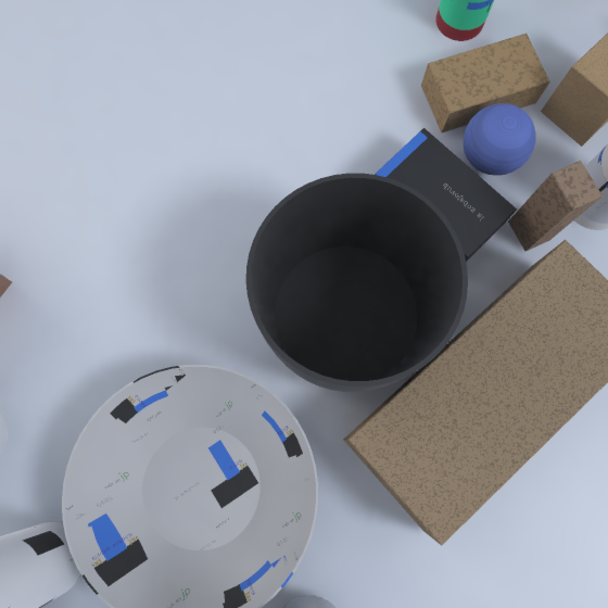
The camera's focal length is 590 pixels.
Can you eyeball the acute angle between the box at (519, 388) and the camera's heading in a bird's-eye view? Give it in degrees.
51 deg.
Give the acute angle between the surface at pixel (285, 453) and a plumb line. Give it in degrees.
45 deg.
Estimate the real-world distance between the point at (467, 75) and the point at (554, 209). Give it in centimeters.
14.7 centimetres.
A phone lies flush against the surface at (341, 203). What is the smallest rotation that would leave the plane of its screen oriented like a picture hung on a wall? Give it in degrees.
2 deg.
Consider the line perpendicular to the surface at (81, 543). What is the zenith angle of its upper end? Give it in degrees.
50 deg.
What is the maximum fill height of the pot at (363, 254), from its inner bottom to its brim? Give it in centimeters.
11.6 centimetres.
